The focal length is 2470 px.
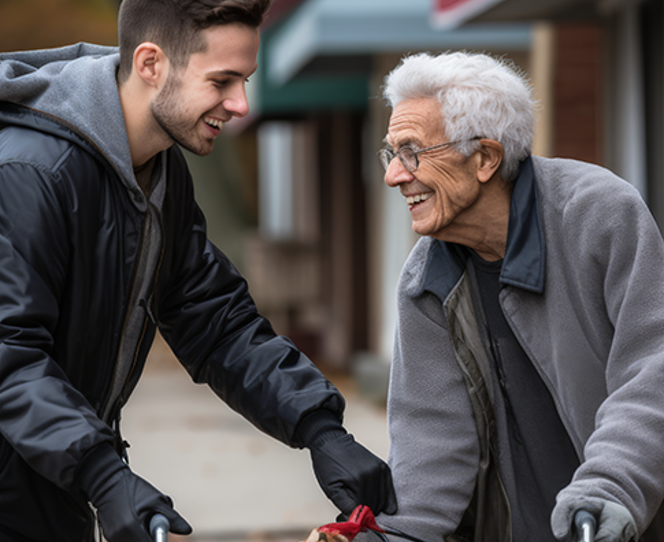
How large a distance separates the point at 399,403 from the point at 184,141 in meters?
1.17

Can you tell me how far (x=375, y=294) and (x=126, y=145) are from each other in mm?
21866

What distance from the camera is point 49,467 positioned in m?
4.93

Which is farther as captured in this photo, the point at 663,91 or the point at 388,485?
the point at 663,91

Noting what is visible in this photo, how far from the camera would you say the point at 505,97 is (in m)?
6.21

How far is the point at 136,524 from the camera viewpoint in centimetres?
479

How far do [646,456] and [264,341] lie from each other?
4.72ft

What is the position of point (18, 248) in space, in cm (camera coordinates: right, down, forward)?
(-66, -5, 518)

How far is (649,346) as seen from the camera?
219 inches

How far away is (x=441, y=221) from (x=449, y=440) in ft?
1.84

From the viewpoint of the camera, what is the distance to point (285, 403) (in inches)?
239

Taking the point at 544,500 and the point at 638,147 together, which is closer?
the point at 544,500

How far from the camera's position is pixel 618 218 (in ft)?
18.8

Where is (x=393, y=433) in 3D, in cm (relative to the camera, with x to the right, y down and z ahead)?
(16, 43, 656)

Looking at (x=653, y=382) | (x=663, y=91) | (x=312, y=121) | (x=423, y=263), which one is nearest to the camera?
(x=653, y=382)

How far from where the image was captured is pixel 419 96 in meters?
6.27

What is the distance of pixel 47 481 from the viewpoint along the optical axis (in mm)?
5512

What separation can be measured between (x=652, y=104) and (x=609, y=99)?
99 centimetres

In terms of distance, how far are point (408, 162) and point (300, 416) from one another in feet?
2.39

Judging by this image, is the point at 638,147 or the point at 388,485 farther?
the point at 638,147

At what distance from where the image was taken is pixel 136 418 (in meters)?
23.9

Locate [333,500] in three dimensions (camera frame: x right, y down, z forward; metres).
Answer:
(0.00, 0.55, 5.89)

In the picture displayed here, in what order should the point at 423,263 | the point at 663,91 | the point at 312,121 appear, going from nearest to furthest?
1. the point at 423,263
2. the point at 663,91
3. the point at 312,121
